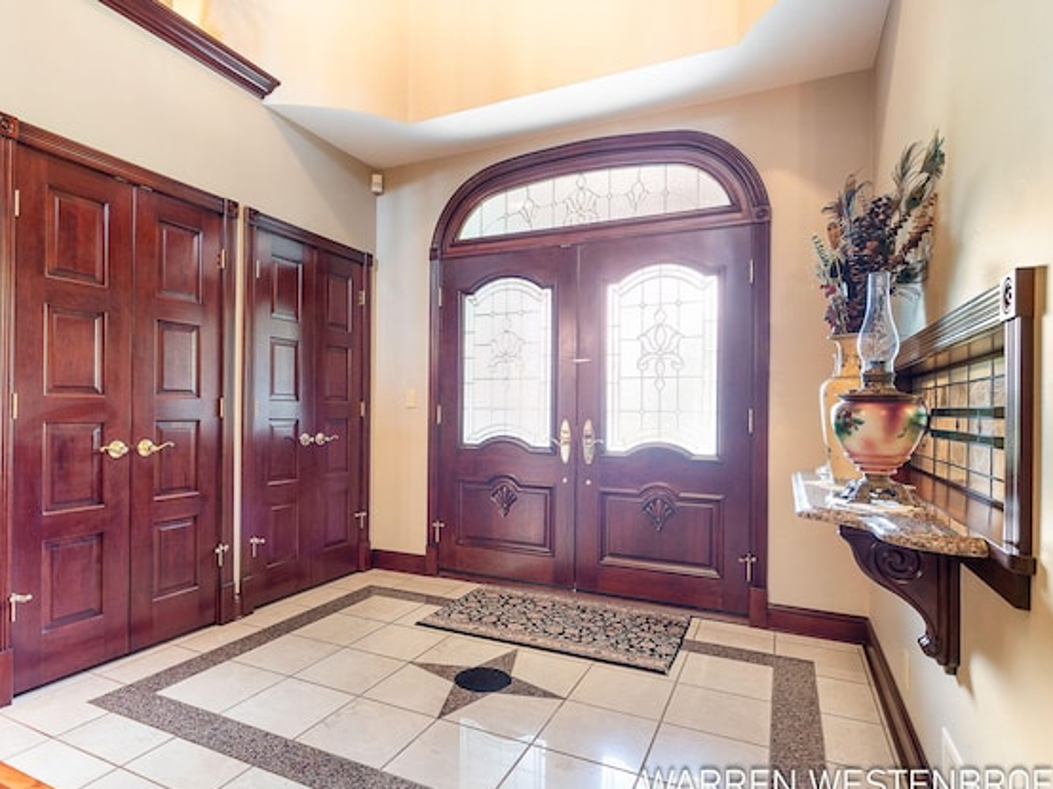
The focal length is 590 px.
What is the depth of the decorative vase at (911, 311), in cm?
202.5
